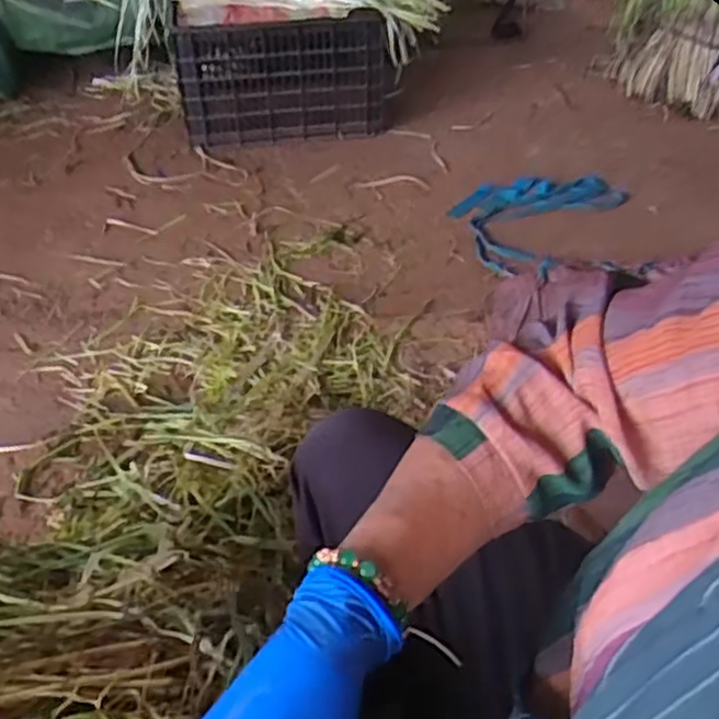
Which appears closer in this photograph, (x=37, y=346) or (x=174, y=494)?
(x=174, y=494)

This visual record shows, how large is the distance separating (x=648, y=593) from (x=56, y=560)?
0.527 metres

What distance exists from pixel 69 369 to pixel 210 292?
28.6cm

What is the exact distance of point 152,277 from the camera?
4.461 ft

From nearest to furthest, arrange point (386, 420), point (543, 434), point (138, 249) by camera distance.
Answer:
1. point (543, 434)
2. point (386, 420)
3. point (138, 249)

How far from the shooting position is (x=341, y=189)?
1629 mm

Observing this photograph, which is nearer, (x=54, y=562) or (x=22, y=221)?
(x=54, y=562)

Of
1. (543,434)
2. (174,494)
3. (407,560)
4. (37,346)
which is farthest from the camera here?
(37,346)

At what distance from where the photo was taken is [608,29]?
6.883ft

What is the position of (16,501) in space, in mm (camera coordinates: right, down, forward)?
(-464, 192, 987)

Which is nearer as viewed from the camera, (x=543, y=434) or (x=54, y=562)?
(x=543, y=434)

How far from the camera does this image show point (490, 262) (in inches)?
54.97

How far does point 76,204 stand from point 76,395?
0.565 meters

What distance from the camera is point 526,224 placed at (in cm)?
148.8

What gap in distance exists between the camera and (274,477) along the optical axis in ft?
3.044

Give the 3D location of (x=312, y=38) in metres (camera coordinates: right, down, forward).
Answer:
(-0.104, -0.716, 1.627)

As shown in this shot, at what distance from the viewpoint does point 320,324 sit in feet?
4.179

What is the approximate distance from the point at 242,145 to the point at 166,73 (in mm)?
347

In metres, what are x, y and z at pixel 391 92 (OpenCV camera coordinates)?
(0.085, -0.704, 1.921)

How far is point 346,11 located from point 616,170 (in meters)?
0.707

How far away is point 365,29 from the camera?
5.333 feet

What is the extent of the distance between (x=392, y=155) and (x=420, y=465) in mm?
1429

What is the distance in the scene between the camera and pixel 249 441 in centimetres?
97.5
